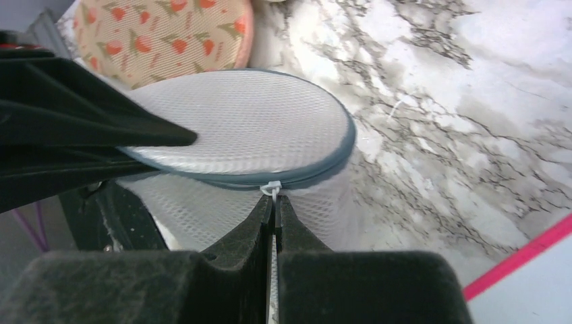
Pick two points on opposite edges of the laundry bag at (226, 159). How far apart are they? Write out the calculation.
Physical size: about 11.0 cm
Endpoints: (137, 159), (349, 159)
Size in pixels = 349 - 137 = 212 px
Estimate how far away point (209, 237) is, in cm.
16.8
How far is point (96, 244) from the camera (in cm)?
39.4
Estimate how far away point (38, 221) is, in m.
0.443
